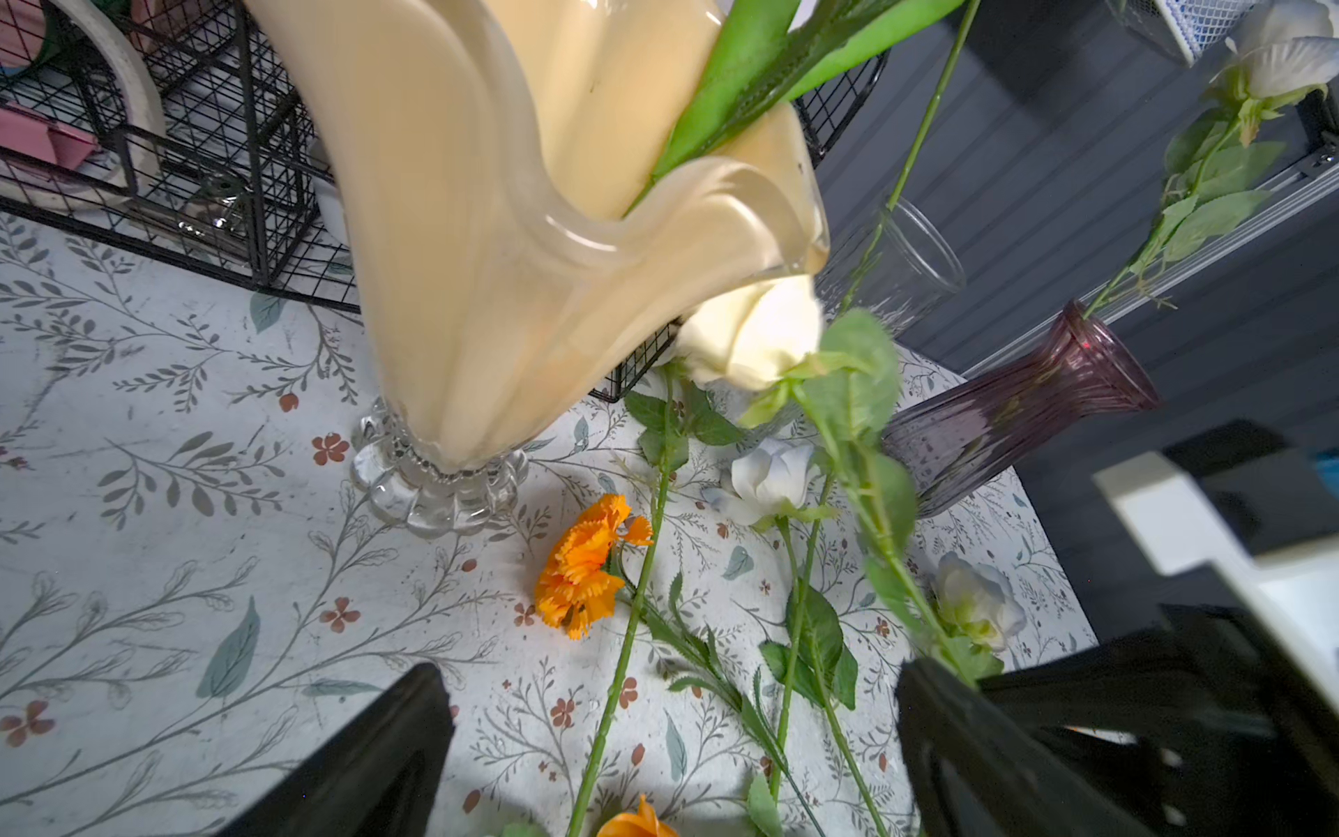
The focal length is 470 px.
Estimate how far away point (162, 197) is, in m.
0.254
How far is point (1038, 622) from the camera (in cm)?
52.0
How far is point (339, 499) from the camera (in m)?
0.233
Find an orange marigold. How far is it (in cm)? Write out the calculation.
Location: (586, 562)
Endpoints: (556, 545), (624, 581)
Size in pixels = √((624 - 556)² + (581 - 545)²) = 77 px
Actual size ≈ 3.9 cm
Distance from the camera = focal length × actual size / size in pixels = 470 × 3.9 / 77 = 23.8 cm
